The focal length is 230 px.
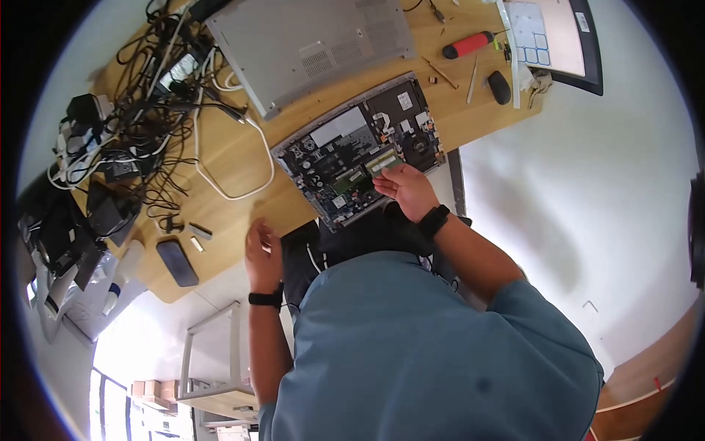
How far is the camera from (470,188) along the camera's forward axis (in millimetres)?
1247

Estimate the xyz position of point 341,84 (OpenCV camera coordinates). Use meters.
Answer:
(-0.036, -0.268, 0.354)

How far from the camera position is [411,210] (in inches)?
16.63

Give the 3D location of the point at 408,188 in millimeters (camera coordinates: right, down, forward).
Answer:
(87, -77, 407)

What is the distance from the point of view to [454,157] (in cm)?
127.7

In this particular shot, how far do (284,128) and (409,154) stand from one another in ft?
0.874

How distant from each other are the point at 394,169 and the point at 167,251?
1.813 feet

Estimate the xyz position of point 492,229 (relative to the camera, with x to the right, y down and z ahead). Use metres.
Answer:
(0.696, -0.003, 1.056)

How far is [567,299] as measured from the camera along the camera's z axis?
569 millimetres

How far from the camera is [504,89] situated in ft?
1.408

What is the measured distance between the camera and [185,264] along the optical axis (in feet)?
1.394

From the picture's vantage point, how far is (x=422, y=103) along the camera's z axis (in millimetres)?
406

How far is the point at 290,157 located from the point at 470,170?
3.589 ft

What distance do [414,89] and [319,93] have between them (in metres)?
0.188

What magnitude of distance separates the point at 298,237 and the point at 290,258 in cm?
10.4

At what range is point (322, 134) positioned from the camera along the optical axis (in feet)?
1.259

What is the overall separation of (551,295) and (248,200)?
3.320 ft

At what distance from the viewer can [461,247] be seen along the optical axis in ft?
1.229
